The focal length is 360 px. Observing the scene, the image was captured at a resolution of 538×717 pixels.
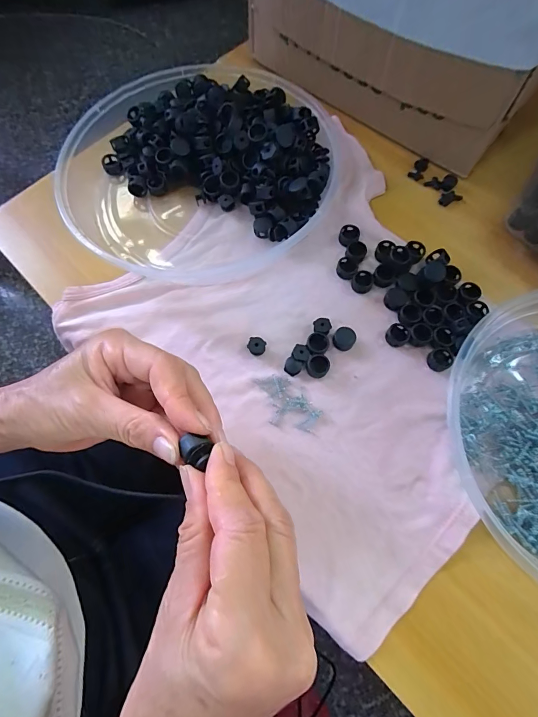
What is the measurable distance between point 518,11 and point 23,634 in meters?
0.504

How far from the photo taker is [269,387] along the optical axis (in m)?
0.279

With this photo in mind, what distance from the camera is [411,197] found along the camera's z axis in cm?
33.8

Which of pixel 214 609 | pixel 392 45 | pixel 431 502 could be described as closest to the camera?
pixel 214 609

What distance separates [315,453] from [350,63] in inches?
12.95

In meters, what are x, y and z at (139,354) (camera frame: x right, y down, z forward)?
(-0.071, -0.002, 0.199)

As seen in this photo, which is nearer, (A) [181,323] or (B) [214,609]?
(B) [214,609]

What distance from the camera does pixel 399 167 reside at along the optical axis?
345 millimetres

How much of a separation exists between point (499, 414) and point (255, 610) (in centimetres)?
22.2

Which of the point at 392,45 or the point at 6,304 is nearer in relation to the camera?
the point at 392,45

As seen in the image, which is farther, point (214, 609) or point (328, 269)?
point (328, 269)

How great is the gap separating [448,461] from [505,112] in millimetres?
271

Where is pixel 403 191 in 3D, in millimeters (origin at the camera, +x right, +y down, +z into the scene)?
(126, -156, 341)

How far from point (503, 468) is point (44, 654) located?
0.324 metres

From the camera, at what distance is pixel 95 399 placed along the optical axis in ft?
0.644

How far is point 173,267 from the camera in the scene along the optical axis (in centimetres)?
31.3

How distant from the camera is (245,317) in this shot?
300 millimetres

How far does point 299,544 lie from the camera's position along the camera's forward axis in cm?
24.4

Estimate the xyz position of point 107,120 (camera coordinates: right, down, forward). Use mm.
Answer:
(-152, -224, 342)

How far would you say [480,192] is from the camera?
0.340 m

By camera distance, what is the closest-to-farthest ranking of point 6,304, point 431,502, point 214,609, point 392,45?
1. point 214,609
2. point 431,502
3. point 392,45
4. point 6,304

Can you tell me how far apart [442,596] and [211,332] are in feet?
0.804

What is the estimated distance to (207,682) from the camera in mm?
123
